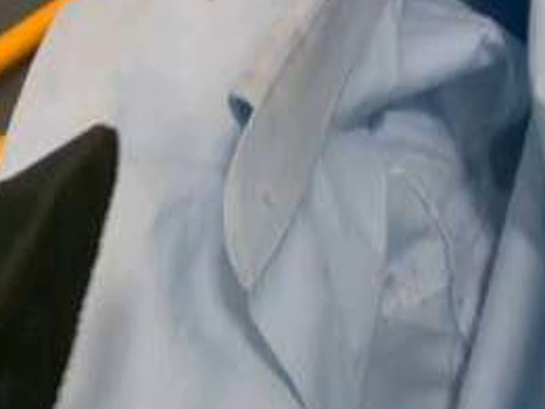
Prompt: What's the depth of the collar at x=312, y=63 in this frame (centimetres)? Roughly is fine. Tell me briefly.
Response: The depth at the collar at x=312, y=63 is 19 centimetres.

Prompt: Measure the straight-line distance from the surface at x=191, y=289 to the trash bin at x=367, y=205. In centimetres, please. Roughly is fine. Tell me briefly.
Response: No trash bin in view, so I can't say.

